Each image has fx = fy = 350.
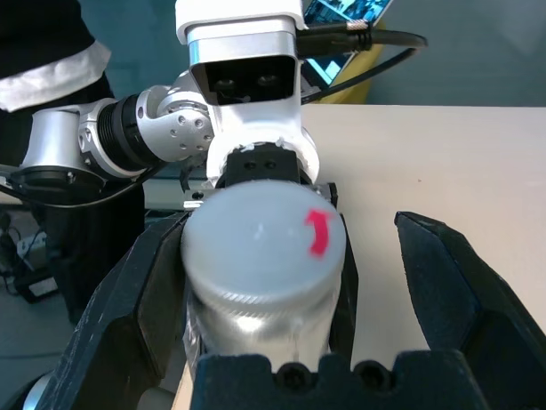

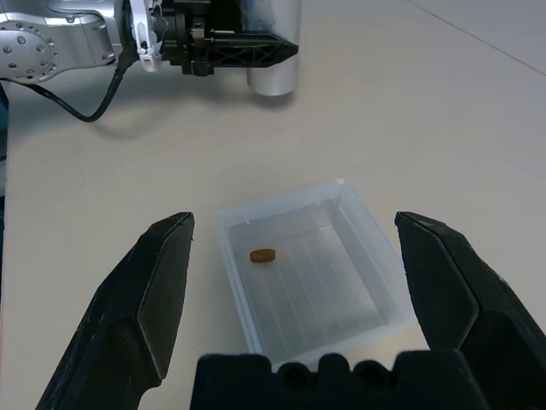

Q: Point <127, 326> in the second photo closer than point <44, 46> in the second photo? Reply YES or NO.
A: YES.
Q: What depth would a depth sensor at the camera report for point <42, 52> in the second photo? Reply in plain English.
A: It's roughly 270mm from the lens.
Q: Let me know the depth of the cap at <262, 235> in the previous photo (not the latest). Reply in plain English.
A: The depth is 101mm.
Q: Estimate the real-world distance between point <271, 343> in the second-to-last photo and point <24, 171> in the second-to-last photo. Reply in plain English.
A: Approximately 264mm.
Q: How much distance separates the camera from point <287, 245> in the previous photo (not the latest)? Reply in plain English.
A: The camera is 98mm from point <287, 245> in the previous photo (not the latest).
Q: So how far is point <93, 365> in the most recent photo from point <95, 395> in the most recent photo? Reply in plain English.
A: Estimated: 5mm.
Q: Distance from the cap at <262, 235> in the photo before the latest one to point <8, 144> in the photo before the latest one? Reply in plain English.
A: roughly 259mm
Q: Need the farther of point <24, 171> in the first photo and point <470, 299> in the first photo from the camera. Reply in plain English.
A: The more distant is point <24, 171> in the first photo.
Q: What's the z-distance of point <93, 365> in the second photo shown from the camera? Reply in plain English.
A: Looks like 65mm.
